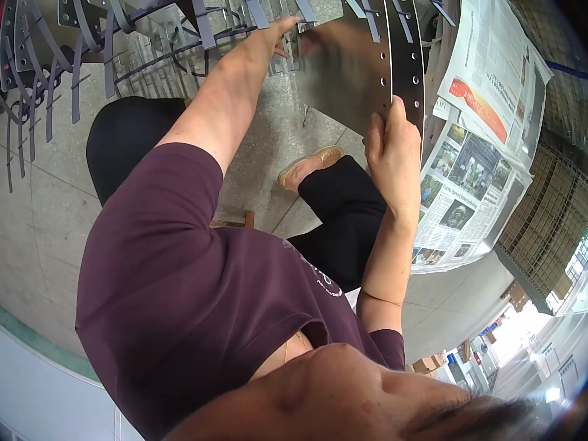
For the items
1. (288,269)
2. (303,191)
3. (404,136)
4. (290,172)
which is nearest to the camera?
(404,136)

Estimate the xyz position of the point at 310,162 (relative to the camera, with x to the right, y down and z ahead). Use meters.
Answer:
(0.053, -0.182, 0.700)

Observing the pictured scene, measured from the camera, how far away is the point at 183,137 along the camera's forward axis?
170mm

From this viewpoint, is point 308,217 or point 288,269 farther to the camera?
point 308,217

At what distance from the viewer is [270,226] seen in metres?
0.894

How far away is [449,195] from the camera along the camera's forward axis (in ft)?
1.718

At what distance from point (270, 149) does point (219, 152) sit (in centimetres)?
54.6

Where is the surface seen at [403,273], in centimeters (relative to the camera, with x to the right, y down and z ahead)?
(16.9, 8.1, 31.1)

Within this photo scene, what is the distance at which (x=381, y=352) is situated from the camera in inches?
10.09

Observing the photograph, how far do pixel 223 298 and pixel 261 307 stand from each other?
1.62 inches

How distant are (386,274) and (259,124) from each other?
1.847 ft

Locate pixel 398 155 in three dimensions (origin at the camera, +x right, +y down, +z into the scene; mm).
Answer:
(111, -68, 215)

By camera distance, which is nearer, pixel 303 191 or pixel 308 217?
pixel 303 191

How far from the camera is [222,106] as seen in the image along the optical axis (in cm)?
20.8

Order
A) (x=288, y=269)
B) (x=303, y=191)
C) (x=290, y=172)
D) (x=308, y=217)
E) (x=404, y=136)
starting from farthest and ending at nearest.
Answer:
1. (x=308, y=217)
2. (x=290, y=172)
3. (x=303, y=191)
4. (x=288, y=269)
5. (x=404, y=136)

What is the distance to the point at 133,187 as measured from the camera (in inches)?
5.19

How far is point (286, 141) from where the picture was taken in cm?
70.3

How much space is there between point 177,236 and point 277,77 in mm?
615

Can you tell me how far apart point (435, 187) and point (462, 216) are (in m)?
0.220

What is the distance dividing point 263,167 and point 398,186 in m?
0.576

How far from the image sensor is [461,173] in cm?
49.0

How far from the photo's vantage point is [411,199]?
235 millimetres
